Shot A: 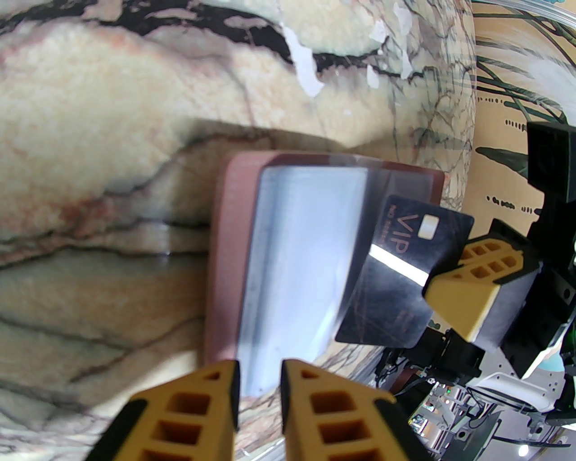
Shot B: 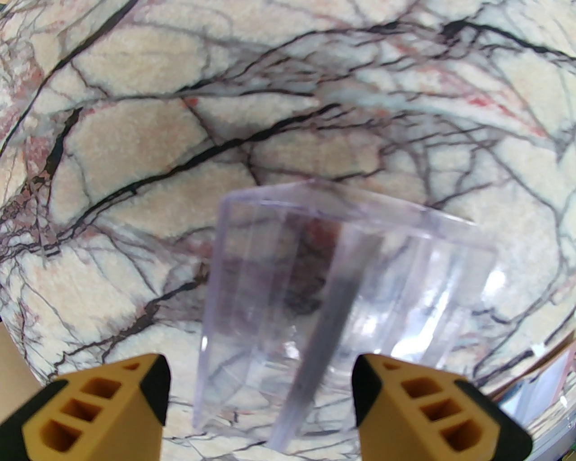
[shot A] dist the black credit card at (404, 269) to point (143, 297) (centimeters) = 12
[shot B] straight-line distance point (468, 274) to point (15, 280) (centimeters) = 33
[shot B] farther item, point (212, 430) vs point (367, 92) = point (212, 430)
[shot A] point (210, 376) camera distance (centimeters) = 8
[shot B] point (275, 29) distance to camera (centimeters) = 12
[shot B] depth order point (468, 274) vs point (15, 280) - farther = point (15, 280)
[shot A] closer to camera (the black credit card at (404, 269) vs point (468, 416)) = black credit card at (404, 269)
